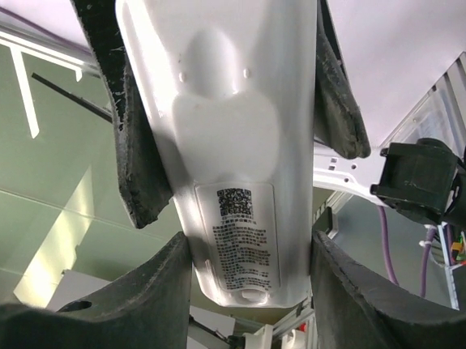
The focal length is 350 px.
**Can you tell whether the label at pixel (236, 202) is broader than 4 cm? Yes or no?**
No

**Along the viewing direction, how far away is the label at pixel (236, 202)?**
115 mm.

